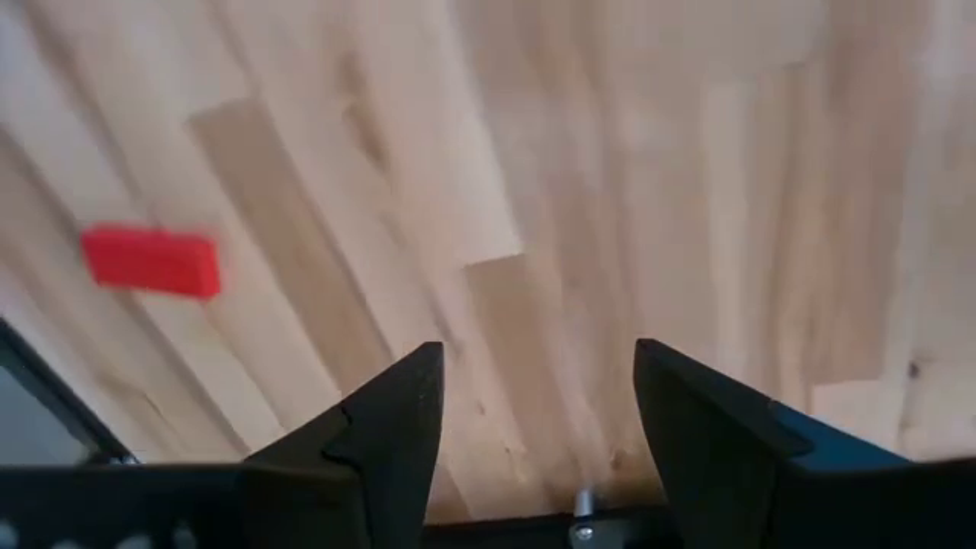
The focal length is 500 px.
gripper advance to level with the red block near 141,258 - 13.9 centimeters
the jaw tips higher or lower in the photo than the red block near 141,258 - lower
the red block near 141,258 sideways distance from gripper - left: 19.2 centimeters
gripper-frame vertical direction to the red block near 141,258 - down
